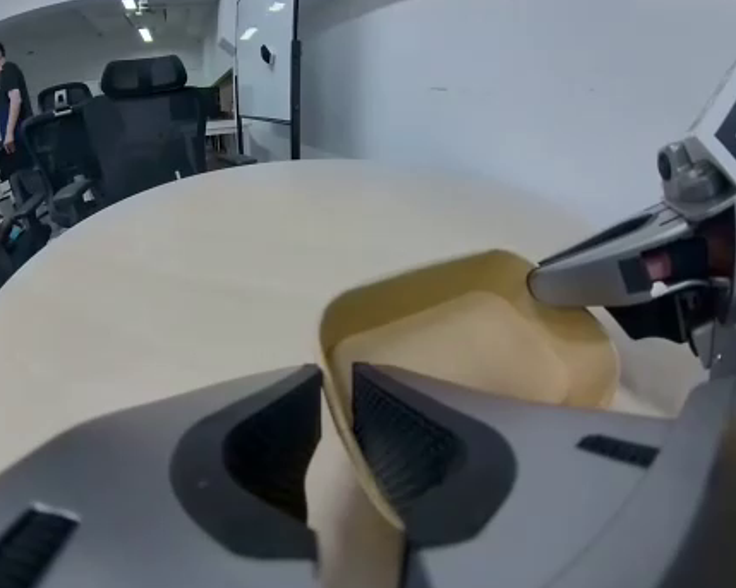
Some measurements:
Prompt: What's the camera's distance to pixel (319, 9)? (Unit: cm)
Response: 84.5

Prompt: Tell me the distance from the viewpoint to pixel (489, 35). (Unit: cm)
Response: 45.5

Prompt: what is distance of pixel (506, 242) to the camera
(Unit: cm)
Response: 36.3

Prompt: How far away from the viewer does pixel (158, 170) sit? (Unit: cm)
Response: 74.6

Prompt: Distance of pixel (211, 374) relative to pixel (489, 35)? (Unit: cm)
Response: 91.8

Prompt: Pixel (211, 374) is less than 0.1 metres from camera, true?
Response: nope

